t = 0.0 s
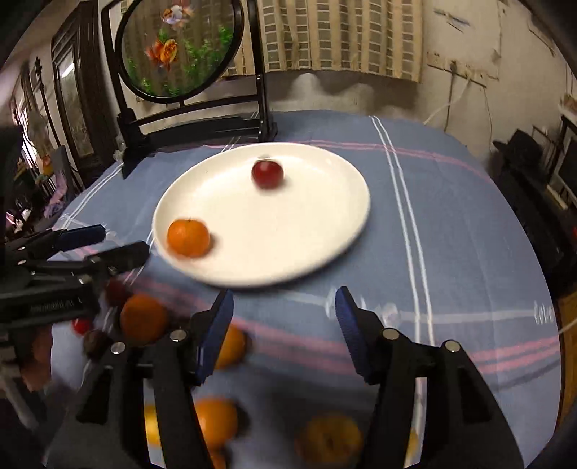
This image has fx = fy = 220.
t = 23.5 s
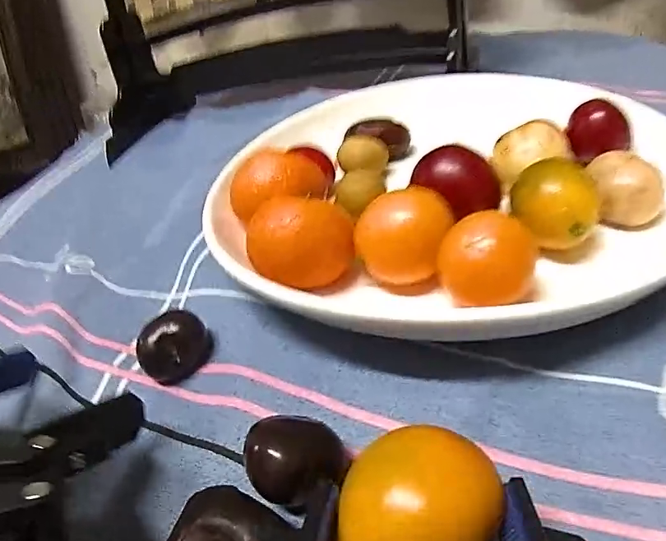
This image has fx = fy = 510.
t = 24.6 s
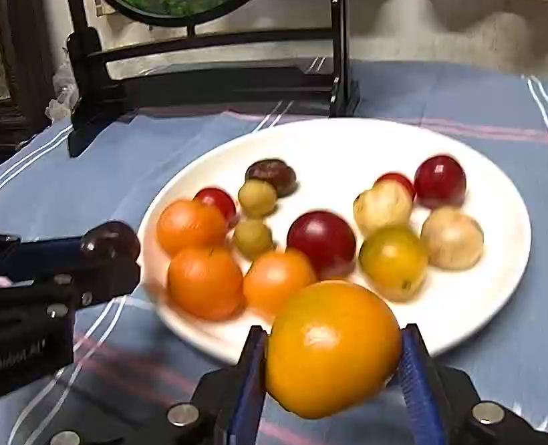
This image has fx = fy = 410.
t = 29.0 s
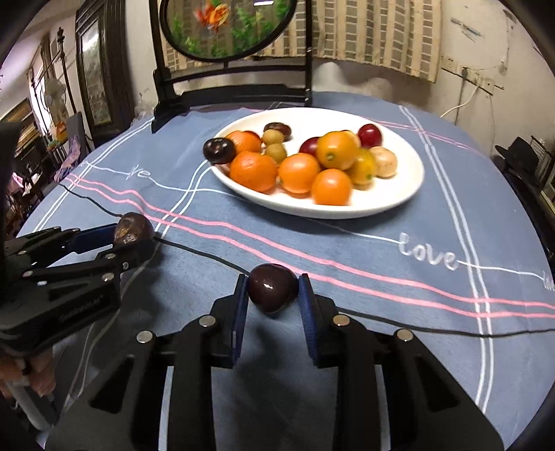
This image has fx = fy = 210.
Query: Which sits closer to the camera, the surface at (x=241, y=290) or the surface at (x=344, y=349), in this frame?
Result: The surface at (x=344, y=349).
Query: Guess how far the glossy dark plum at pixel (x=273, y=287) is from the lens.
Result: 109 millimetres.
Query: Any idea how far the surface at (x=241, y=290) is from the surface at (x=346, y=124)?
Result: 298 millimetres.
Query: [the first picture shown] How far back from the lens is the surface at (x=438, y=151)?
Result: 323 millimetres.
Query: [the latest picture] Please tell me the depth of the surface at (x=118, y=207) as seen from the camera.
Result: 208 millimetres.
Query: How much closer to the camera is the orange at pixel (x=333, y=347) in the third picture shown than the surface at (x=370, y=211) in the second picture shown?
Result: 94 millimetres.
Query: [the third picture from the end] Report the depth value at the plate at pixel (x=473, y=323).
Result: 141 millimetres.
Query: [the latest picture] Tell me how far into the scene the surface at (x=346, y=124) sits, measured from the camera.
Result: 293 millimetres.
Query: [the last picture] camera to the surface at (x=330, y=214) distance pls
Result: 153 millimetres.
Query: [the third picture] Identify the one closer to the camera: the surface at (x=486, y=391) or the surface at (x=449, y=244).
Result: The surface at (x=486, y=391).
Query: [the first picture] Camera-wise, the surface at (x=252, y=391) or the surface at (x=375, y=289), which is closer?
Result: The surface at (x=252, y=391).
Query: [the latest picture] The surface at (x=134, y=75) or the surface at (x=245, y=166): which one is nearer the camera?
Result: The surface at (x=245, y=166).
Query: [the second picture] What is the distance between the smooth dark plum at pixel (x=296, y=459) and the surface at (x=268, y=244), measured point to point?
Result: 89 millimetres.
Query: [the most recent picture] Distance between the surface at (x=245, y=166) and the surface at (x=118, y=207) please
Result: 169 millimetres.
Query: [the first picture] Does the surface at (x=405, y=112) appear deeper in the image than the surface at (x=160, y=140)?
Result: Yes.
